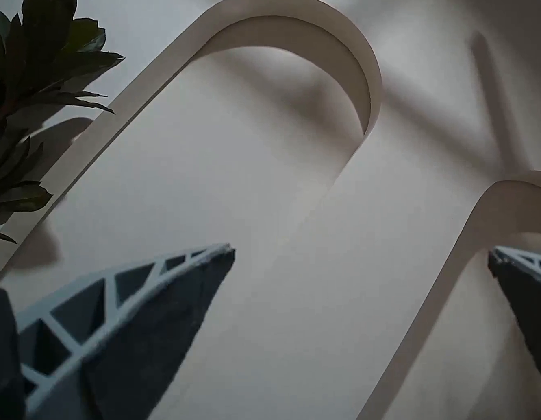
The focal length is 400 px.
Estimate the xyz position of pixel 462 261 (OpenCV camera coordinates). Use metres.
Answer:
(0.773, 0.234, 1.550)

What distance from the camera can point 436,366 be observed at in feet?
4.888

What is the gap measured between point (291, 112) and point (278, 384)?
99.7 centimetres

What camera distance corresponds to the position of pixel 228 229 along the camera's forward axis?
5.104 feet

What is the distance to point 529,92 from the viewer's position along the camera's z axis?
1.466 metres

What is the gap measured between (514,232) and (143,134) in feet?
5.257

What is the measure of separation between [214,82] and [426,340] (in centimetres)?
133.6

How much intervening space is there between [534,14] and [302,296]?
1.665 m

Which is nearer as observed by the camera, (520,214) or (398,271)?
(398,271)

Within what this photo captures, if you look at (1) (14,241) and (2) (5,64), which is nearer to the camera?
(2) (5,64)

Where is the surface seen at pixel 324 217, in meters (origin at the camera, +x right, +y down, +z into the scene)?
(0.176, 0.035, 1.378)

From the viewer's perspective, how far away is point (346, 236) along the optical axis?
1.370m

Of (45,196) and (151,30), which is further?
(151,30)

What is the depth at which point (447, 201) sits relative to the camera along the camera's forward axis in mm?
1391

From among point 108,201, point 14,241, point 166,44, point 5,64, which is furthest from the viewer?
point 108,201

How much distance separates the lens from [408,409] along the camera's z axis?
1465 millimetres

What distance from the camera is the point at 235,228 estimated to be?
1556mm

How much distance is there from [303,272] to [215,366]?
39.0 cm

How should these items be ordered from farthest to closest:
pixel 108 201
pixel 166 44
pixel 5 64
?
pixel 108 201 → pixel 166 44 → pixel 5 64

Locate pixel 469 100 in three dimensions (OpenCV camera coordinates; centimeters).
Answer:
(79.9, -43.1, 145.4)

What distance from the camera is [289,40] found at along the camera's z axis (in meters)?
1.676

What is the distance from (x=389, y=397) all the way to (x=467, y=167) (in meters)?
0.914

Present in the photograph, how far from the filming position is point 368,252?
1362 mm
